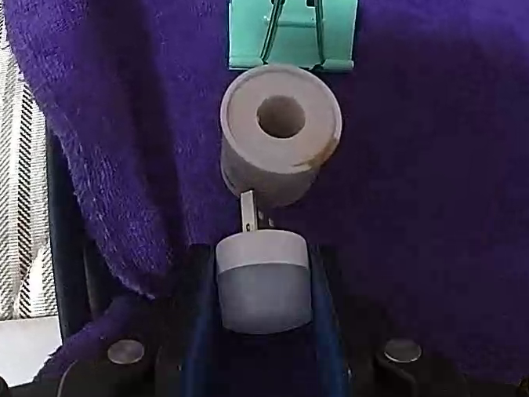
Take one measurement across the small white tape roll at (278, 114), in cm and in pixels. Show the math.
Real size: about 2.9 cm
Opposite edges: (222, 136), (340, 136)
Size in the image = 340 - 222 = 118 px
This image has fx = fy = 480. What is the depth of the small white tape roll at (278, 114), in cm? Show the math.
Distance = focal length * real size / size in the image = 480 * 2.9 / 118 = 11.8 cm
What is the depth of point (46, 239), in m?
0.131
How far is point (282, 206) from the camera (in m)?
0.137
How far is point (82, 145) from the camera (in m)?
0.109
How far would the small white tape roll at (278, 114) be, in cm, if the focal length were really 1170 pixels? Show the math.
Distance = focal length * real size / size in the image = 1170 * 2.9 / 118 = 28.8 cm
